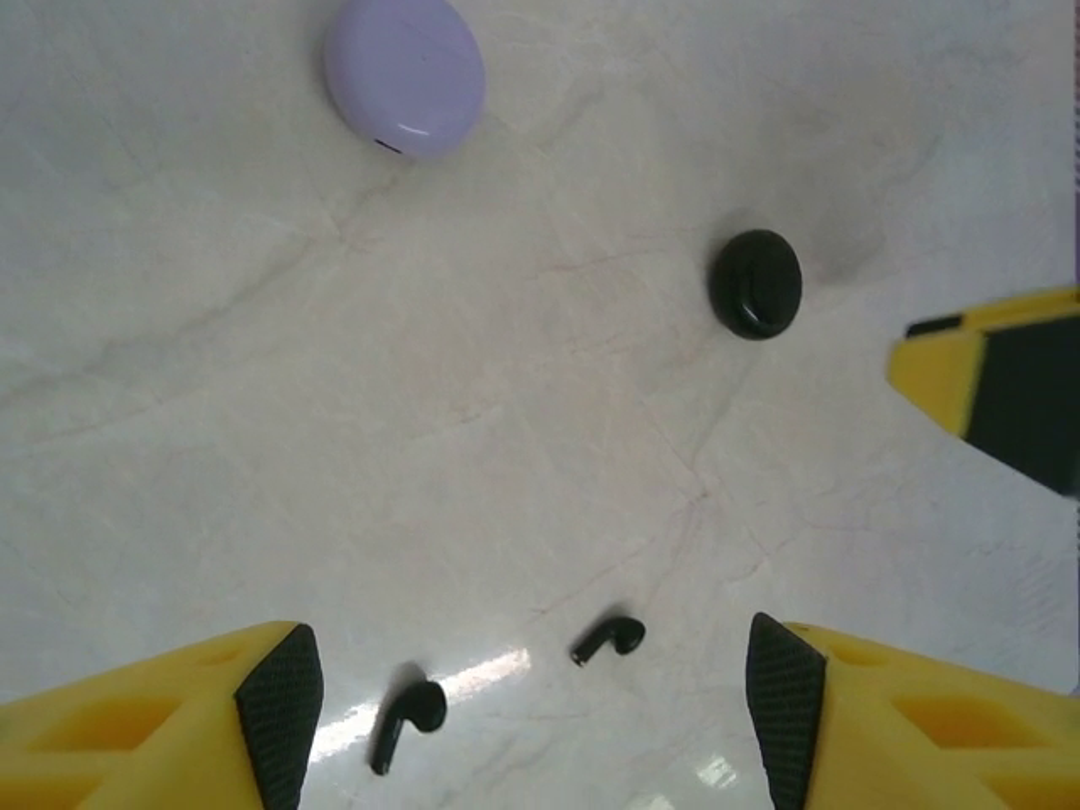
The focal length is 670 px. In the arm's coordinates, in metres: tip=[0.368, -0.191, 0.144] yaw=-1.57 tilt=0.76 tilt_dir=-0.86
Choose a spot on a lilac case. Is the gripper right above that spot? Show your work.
Lilac case: pixel (402, 63)
Spot straight below the gripper: (284, 531)
Offset right in the image ~ 0.027 m
Offset up in the image ~ 0.137 m
Image right, in the arm's axes = (cos(yaw), sin(yaw)) = (cos(-1.57), sin(-1.57)) = (0.001, -1.000)
Image up, in the arm's axes = (-sin(yaw), cos(yaw)) = (1.000, 0.001)
Move = offset right * image right + offset up * image up = 0.027 * (0.001, -1.000) + 0.137 * (1.000, 0.001) = (0.137, -0.027) m
Goal = tip + move = (0.368, -0.191) + (0.137, -0.027) = (0.505, -0.218) m
Length of the move = sqrt(0.137**2 + (-0.027)**2) = 0.140 m
Lined up (within 0.02 m)? 0.140 >= 0.02, so no
